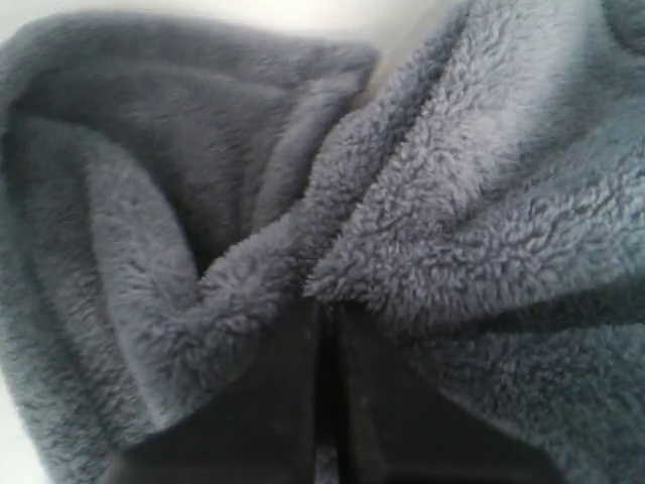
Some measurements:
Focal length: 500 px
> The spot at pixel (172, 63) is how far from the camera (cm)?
17.1 centimetres
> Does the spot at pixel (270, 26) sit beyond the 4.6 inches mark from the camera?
Yes
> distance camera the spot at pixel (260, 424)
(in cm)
6.4 centimetres
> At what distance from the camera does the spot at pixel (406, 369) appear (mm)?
83 millimetres
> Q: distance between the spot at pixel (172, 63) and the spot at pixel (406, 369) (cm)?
13.4 centimetres
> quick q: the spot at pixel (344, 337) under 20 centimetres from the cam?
Yes
